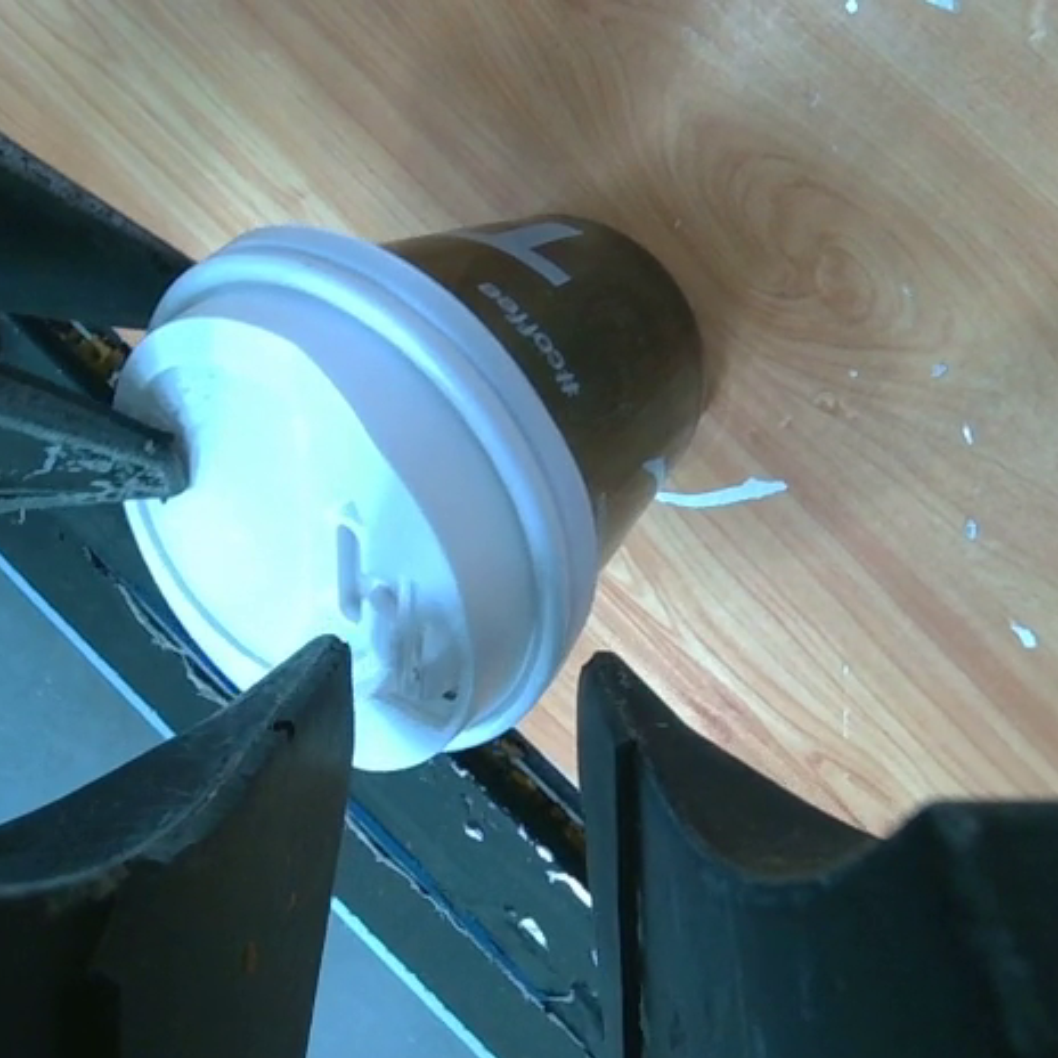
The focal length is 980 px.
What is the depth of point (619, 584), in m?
0.256
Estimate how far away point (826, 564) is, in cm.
22.3
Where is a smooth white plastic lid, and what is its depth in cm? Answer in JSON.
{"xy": [379, 514], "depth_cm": 13.3}
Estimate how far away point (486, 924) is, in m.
0.360
